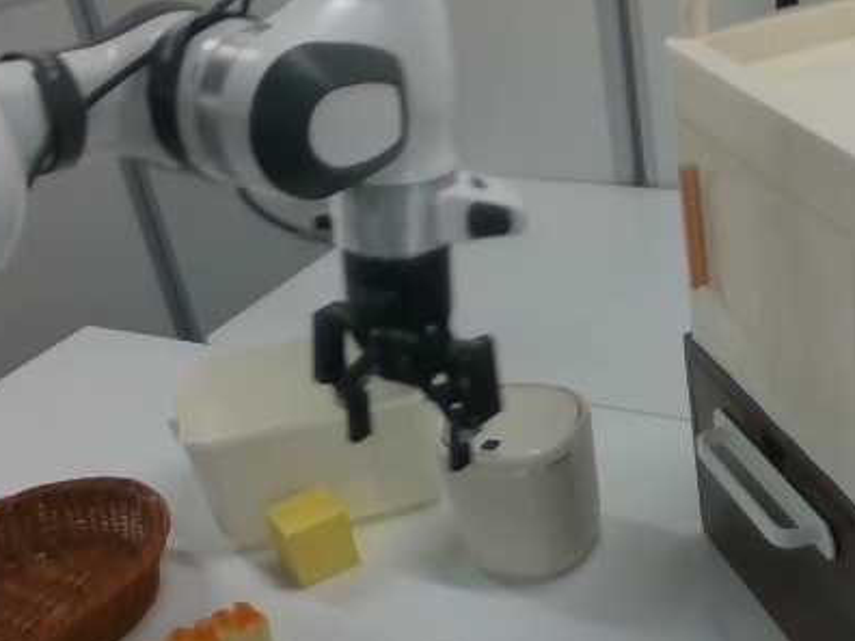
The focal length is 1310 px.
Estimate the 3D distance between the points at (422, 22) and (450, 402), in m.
0.26
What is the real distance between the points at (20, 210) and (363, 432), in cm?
40.4
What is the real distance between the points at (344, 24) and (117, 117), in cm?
14.8
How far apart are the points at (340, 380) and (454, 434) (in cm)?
10.1
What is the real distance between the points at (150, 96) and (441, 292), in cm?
22.4
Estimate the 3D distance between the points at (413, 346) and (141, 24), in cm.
26.6
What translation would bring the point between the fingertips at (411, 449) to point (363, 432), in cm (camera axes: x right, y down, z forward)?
-3.8, -1.4, 1.6
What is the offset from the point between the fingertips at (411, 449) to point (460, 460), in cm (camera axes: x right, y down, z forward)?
4.0, 0.9, -3.0
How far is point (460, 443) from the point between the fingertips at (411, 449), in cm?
5.6
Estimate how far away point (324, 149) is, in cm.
75.6
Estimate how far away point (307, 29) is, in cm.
75.5
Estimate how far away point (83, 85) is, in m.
0.76
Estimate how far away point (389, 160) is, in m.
0.83
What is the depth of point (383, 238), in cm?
85.5
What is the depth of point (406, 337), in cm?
92.0
